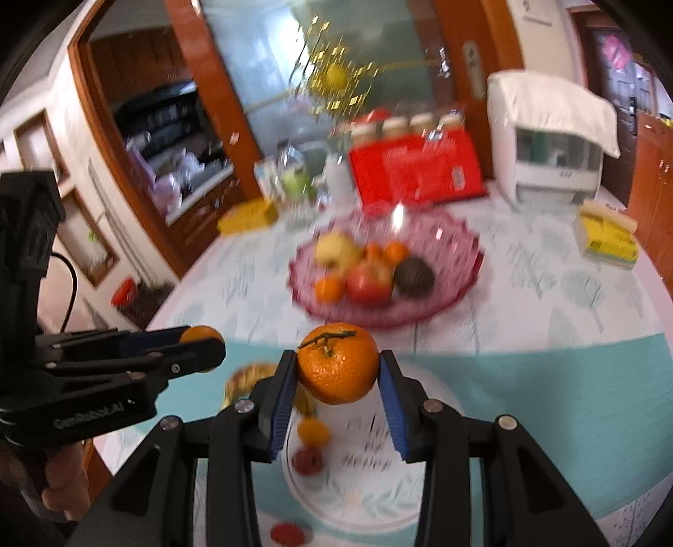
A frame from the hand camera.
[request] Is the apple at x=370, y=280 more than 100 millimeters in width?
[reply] No.
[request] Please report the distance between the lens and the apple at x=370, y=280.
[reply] ~332 millimeters.
